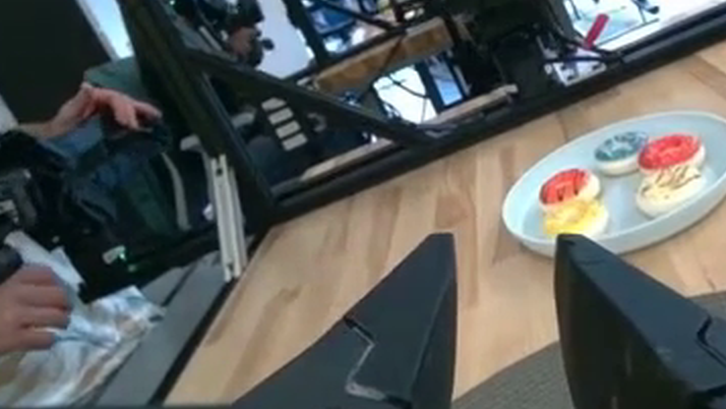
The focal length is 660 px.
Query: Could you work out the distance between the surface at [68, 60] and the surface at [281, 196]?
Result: ~273.9 centimetres.
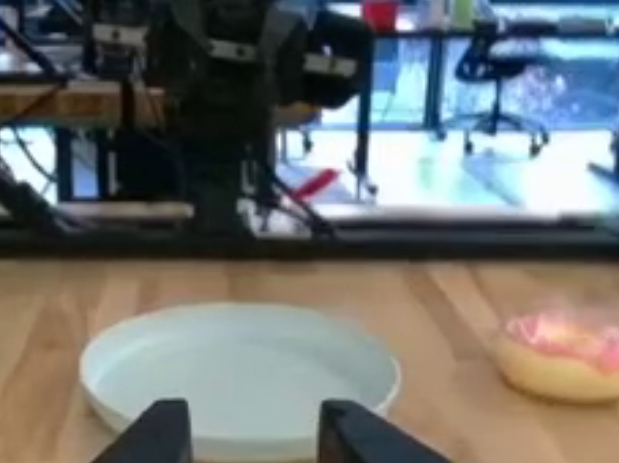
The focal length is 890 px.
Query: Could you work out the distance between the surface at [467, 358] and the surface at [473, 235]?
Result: ~23.7 centimetres.
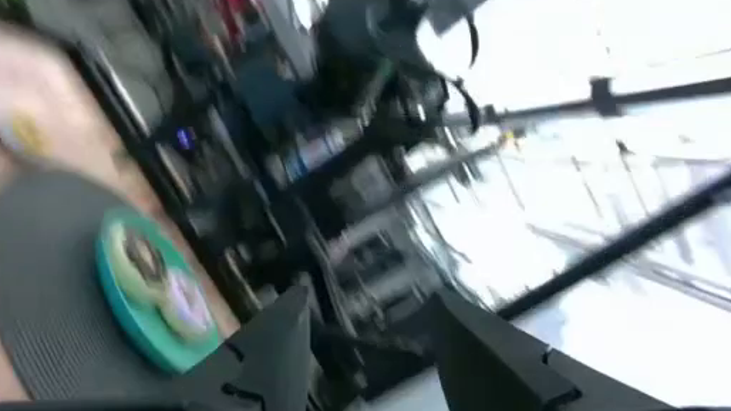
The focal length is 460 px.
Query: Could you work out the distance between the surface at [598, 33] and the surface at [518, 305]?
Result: ~265.1 centimetres.
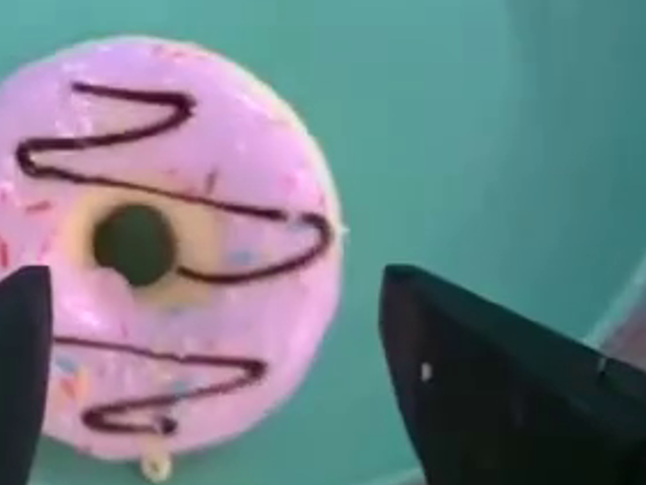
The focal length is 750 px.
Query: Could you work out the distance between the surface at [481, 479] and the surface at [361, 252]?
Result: ~14.1 centimetres.
